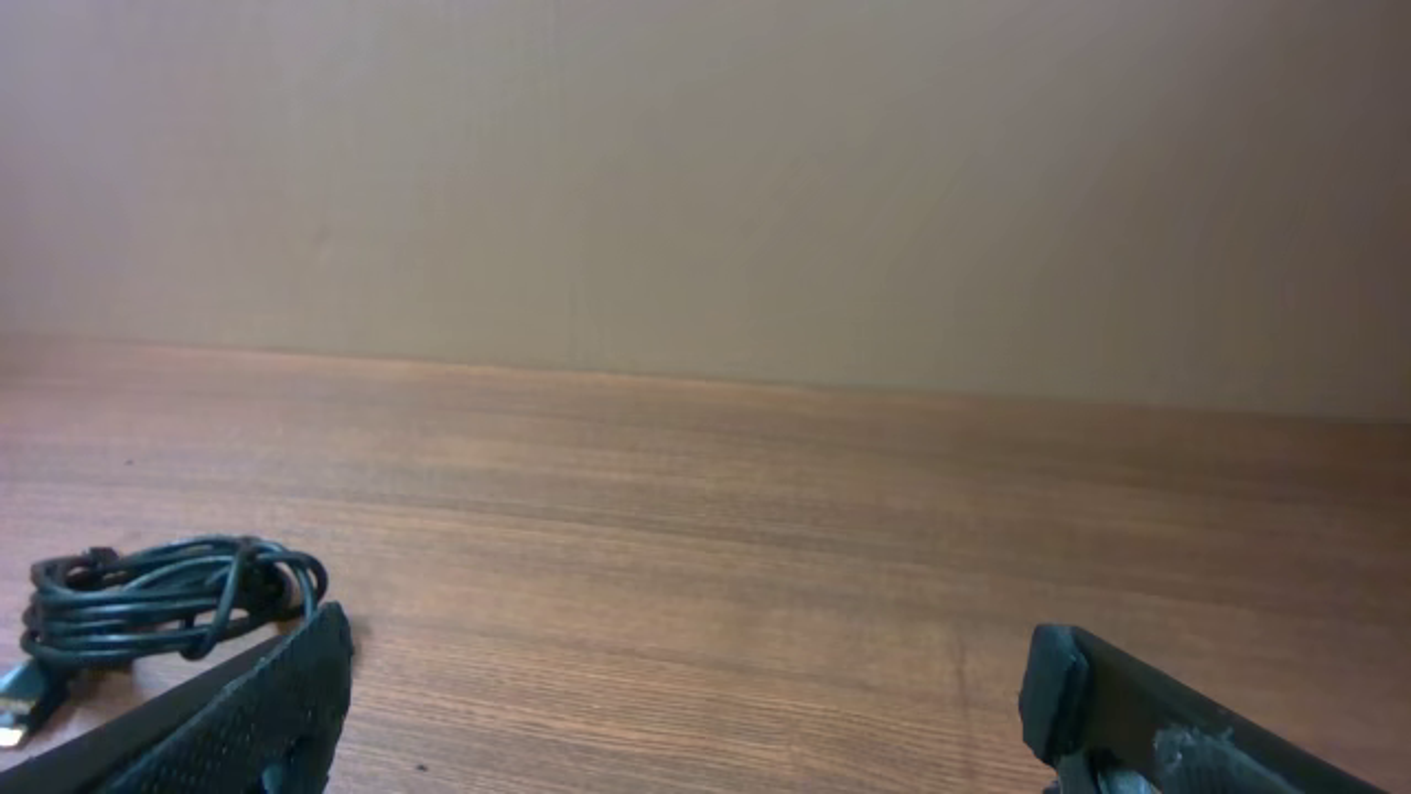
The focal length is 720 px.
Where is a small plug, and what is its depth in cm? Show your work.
Location: (40, 680)
Edge pixels: (36, 660), (36, 731)
Size in pixels = 731 - 660 = 71 px
Real size ≈ 3.0 cm
Depth = focal length × real size / size in pixels = 720 × 3.0 / 71 = 30.4 cm
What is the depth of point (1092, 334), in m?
0.580
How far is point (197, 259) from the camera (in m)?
0.673
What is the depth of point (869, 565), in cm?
40.7
